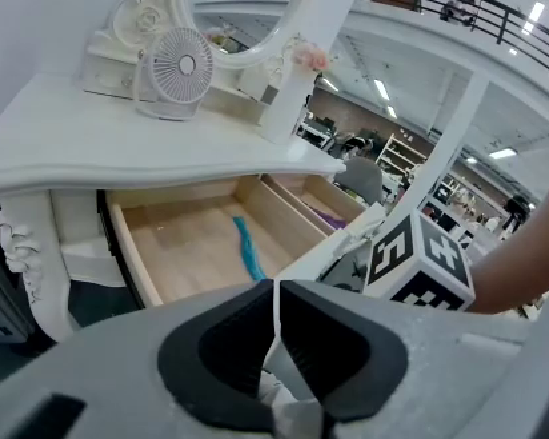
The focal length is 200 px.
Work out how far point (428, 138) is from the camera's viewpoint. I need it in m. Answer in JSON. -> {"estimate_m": 3.824}
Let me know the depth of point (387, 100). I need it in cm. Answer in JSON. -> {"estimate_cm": 373.0}
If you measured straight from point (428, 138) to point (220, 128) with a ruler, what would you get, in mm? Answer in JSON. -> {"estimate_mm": 5363}
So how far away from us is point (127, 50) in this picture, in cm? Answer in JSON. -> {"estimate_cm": 31.5}
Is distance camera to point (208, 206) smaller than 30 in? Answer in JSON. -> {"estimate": true}
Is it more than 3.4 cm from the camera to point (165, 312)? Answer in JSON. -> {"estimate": true}
